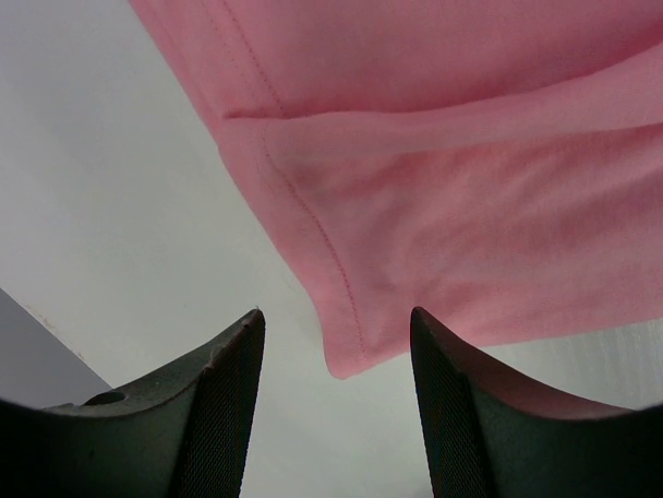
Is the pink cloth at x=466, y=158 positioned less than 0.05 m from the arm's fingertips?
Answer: no
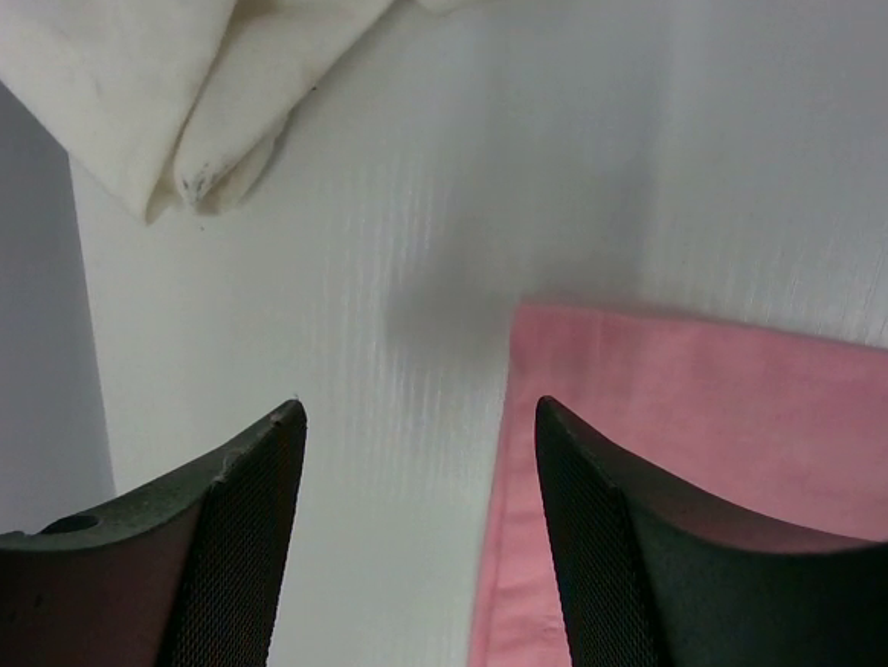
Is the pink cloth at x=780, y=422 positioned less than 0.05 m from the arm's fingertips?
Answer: no
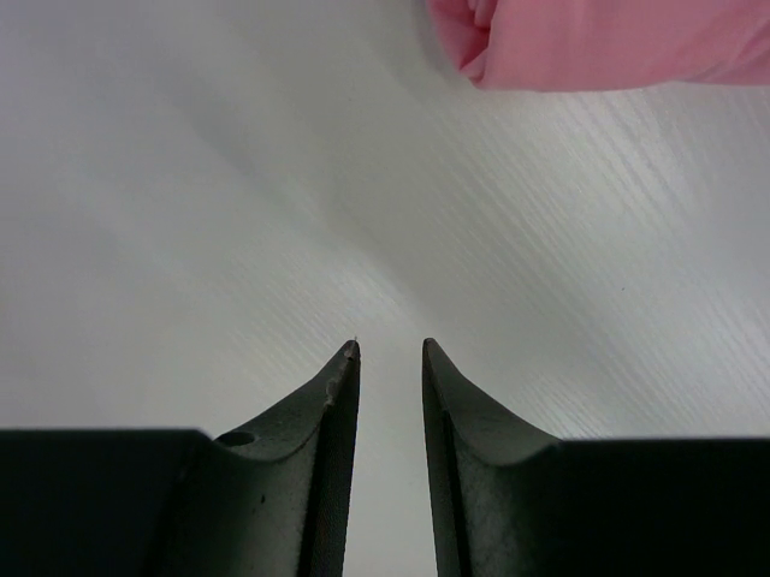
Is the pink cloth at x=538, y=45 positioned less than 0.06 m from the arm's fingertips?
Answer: no
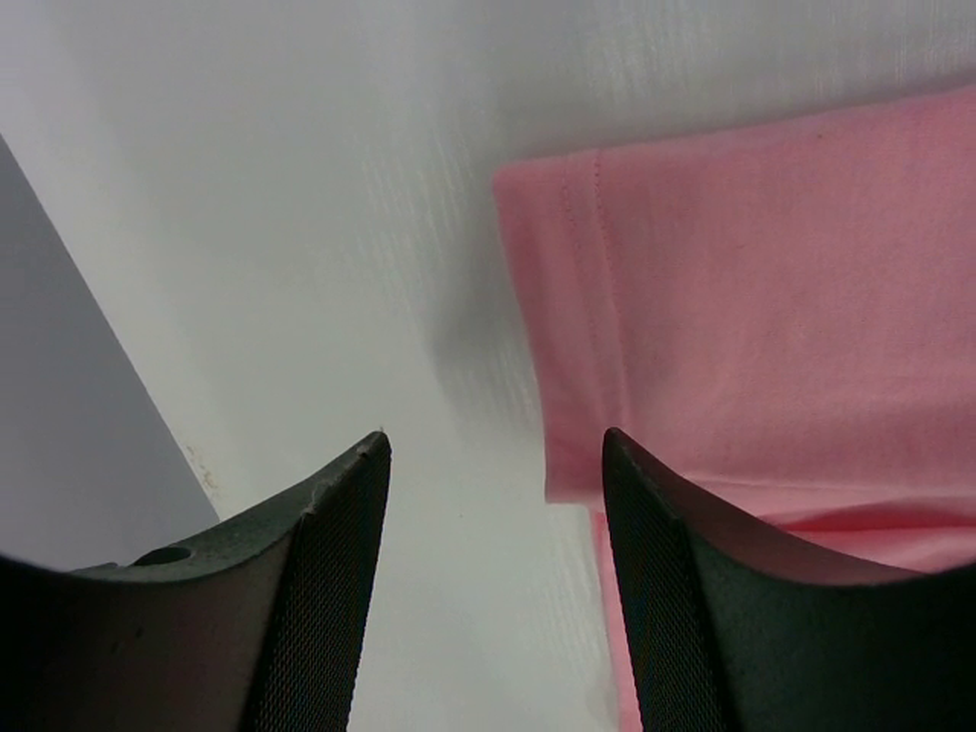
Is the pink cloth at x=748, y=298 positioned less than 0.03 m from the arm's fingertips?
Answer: no
